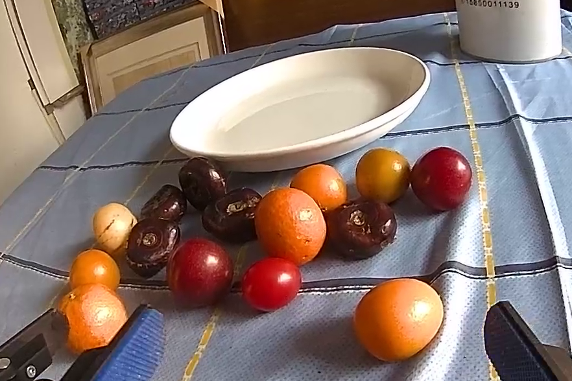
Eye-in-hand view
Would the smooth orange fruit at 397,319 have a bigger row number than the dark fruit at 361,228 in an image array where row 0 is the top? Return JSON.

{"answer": "yes"}

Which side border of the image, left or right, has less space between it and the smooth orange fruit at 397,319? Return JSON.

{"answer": "right"}

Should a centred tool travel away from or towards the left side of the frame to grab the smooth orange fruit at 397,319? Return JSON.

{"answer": "away from"}

